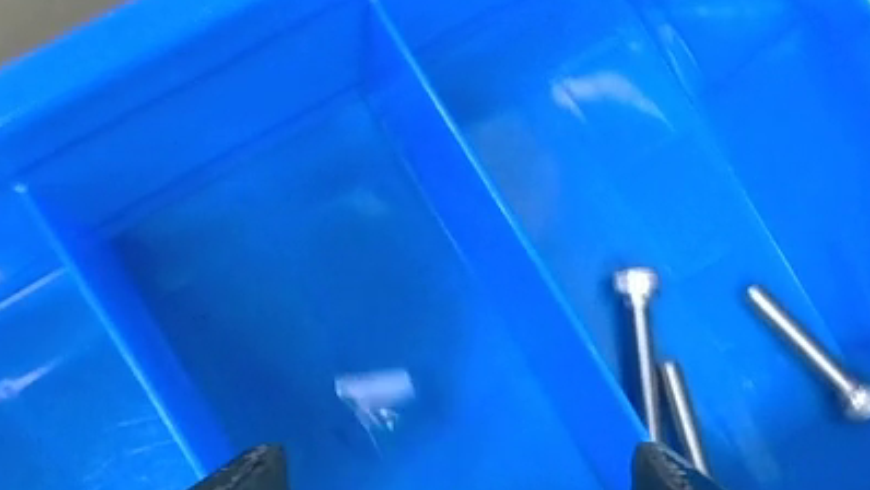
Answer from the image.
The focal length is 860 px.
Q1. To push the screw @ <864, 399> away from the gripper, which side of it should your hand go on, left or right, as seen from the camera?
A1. left

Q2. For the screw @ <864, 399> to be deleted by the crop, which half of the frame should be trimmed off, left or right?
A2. right

